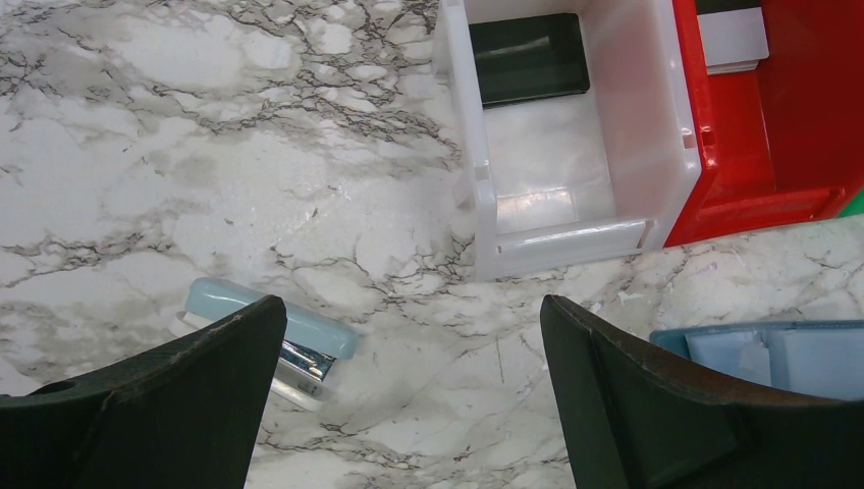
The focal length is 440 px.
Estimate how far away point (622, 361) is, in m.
0.089
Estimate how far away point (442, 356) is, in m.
0.294
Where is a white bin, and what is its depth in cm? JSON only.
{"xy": [583, 168], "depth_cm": 30.2}
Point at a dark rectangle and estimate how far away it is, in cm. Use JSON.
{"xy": [529, 50], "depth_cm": 29.5}
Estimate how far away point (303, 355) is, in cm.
26.3
